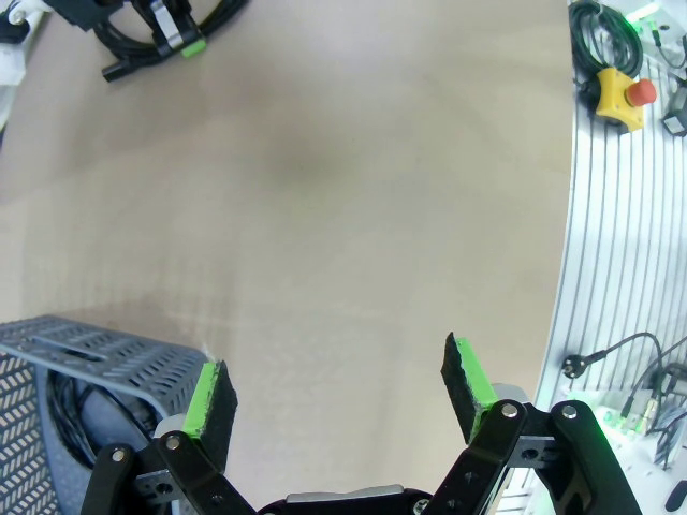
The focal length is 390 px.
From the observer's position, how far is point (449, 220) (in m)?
0.33

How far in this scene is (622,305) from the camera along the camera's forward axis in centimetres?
49.7

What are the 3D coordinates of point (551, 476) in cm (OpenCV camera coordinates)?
(5.8, 6.0, 8.7)

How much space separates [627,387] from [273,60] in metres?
0.69

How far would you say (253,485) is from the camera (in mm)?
328

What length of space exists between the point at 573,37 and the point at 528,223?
1.211 feet

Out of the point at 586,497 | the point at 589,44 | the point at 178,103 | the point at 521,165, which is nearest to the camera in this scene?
the point at 586,497

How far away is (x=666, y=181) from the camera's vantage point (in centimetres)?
49.1

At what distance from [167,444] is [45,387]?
0.35 metres

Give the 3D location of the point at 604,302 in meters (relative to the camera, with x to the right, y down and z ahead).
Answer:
(0.393, 0.059, 0.494)

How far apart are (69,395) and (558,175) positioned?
0.53 metres

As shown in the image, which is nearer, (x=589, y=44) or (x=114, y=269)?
(x=114, y=269)

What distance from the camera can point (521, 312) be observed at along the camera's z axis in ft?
1.10

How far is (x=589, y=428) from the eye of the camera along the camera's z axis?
0.08 meters

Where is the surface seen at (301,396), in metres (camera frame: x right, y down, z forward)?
(-0.038, 0.117, 0.326)

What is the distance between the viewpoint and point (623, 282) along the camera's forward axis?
0.49 m

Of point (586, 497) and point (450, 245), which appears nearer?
point (586, 497)

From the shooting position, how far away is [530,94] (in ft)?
1.07

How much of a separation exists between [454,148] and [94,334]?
1.160ft

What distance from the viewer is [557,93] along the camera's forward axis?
0.33 m

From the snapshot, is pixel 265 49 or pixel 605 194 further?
pixel 605 194

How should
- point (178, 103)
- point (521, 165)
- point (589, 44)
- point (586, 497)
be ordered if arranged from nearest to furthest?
1. point (586, 497)
2. point (178, 103)
3. point (521, 165)
4. point (589, 44)

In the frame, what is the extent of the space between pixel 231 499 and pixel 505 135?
0.35 metres
